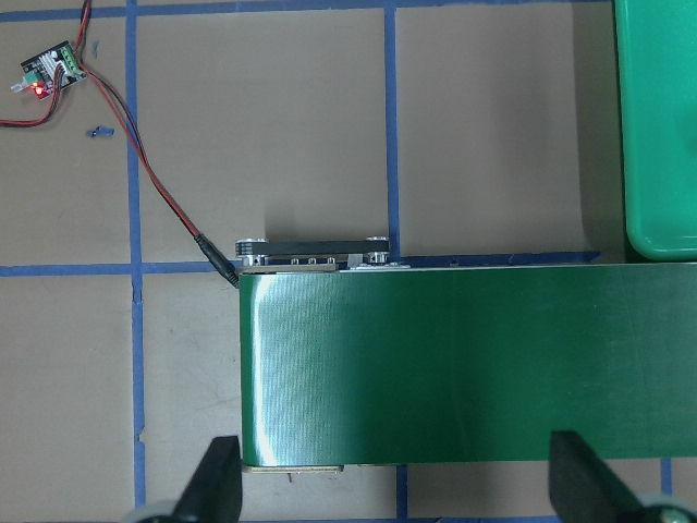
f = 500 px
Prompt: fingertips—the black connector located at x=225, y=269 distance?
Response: 32.9 centimeters

